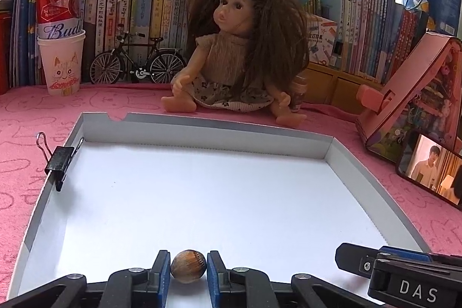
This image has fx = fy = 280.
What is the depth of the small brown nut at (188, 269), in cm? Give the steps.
Actual span ≈ 1.9 cm
Endpoints: (188, 249), (188, 283)
Span in pixels = 283 - 249 = 34 px
Depth = focal length · actual span / span in pixels = 280 · 1.9 / 34 = 15.6 cm
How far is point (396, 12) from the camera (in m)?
0.431
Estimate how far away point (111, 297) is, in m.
0.080
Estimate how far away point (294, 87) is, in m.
0.439
